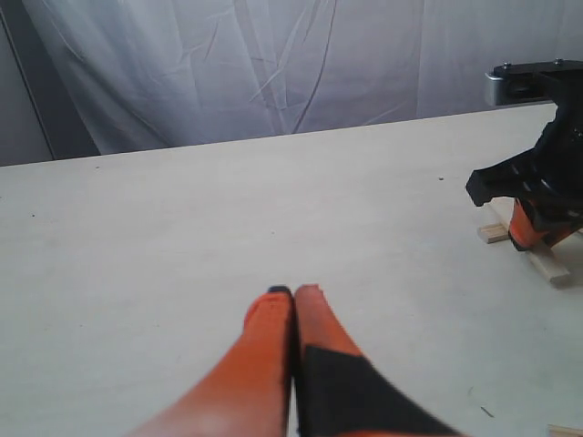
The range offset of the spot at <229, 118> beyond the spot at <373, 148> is 187 mm.
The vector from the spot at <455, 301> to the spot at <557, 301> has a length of 79 mm.
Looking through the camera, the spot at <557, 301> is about 361 mm away.
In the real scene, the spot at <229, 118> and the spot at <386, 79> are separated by 291 mm, point to point.
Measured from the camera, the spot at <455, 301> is 368 mm away.
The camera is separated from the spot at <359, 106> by 822 mm.
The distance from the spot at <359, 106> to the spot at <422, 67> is 125 mm.
